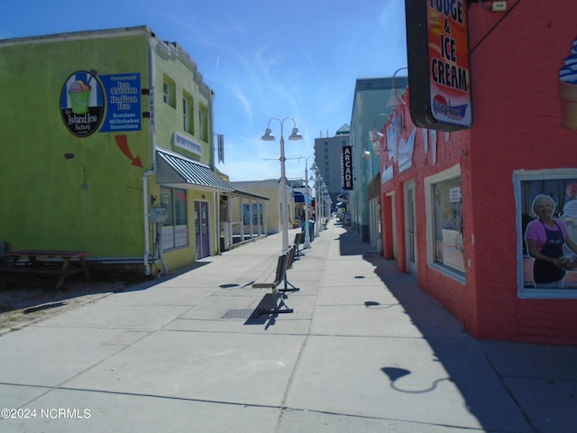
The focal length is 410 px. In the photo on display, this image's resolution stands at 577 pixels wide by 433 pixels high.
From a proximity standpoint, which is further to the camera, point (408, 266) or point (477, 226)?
point (408, 266)

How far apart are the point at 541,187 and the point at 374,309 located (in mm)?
3119

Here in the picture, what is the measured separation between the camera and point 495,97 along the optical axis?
5016 mm

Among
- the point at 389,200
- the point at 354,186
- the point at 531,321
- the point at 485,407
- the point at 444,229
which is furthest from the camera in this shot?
the point at 354,186

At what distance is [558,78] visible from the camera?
4.83m

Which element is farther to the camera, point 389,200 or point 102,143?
point 389,200

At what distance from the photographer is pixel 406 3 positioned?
490 centimetres

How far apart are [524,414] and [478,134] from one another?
3161 mm

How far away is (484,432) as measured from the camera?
3059 millimetres

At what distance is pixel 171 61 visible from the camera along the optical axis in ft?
40.8

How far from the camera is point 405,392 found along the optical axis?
3762mm

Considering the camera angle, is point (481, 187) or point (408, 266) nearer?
point (481, 187)

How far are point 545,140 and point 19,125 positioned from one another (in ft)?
40.0

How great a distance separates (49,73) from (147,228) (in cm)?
497

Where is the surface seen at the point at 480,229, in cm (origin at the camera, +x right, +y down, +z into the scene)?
(237, 16, 504)

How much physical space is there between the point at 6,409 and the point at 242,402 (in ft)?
6.84

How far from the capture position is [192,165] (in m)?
13.1

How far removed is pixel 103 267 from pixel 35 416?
25.9 ft

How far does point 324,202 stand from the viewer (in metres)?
50.1

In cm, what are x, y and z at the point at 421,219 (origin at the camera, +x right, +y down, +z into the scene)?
(257, 6, 788)

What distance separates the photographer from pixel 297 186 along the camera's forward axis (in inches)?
2085

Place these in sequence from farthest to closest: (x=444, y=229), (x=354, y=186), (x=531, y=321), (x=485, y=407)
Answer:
1. (x=354, y=186)
2. (x=444, y=229)
3. (x=531, y=321)
4. (x=485, y=407)

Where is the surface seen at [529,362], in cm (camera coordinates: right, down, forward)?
(256, 155, 434)
